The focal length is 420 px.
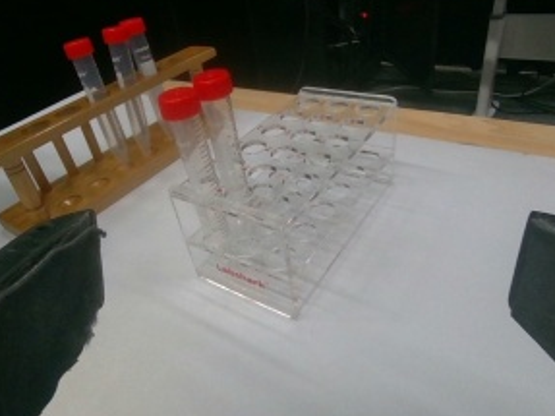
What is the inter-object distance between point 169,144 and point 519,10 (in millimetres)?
1874

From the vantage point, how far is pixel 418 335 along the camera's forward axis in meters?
0.23

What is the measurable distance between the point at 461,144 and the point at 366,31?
1769 mm

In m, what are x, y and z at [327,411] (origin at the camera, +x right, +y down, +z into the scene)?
(0.024, 0.097, 0.203)

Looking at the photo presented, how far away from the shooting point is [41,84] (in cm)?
121.0

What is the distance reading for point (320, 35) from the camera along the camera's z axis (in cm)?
158.5

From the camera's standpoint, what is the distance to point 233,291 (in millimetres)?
271

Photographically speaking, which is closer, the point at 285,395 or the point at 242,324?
the point at 285,395

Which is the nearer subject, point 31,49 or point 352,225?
point 352,225

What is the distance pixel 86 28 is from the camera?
4.297 feet

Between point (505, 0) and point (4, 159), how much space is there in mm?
1578

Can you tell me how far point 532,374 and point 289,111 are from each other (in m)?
0.22

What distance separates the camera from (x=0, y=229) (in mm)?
362

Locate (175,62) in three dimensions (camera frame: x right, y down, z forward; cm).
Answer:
(-10.1, -14.2, 40.6)

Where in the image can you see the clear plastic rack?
(289, 211)

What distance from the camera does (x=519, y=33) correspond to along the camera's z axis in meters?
1.45

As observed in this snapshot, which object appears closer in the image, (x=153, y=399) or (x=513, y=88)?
(x=153, y=399)

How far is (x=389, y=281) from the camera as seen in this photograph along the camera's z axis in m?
0.26
